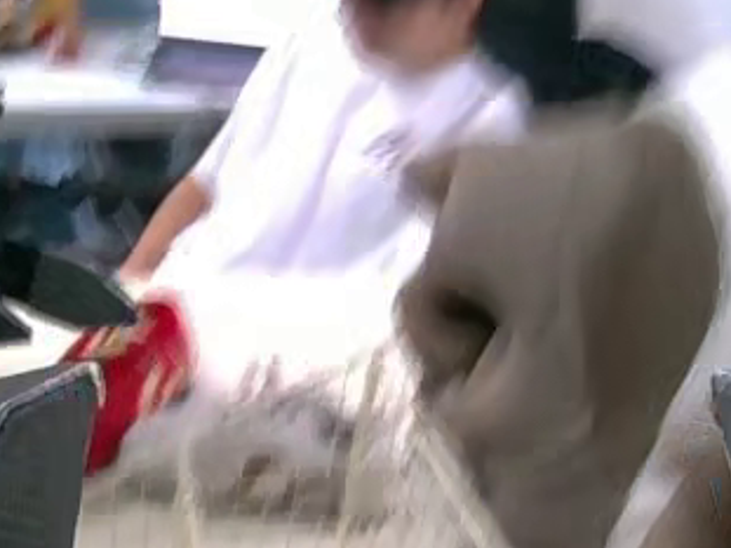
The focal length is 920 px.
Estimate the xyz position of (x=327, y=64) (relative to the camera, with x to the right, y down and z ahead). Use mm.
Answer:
(-42, -224, 1016)

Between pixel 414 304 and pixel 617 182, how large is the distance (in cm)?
6.5

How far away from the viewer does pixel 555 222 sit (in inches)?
9.34

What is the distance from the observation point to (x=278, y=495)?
0.511 m

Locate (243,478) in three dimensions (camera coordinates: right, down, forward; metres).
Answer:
(-0.071, 0.116, 0.517)

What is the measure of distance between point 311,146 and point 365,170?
0.064m

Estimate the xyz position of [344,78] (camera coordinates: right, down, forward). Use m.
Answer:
(-0.024, -0.207, 1.007)

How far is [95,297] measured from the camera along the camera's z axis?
409 millimetres

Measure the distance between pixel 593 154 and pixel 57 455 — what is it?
7.21 inches

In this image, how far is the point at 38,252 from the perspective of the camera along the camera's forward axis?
393mm

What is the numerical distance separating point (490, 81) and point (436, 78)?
0.201ft

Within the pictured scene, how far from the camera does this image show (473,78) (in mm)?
987

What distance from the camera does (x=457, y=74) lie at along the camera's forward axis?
989 mm

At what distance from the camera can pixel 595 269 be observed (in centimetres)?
23.2

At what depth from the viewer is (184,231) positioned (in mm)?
1083

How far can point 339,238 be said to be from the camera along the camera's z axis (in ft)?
3.301
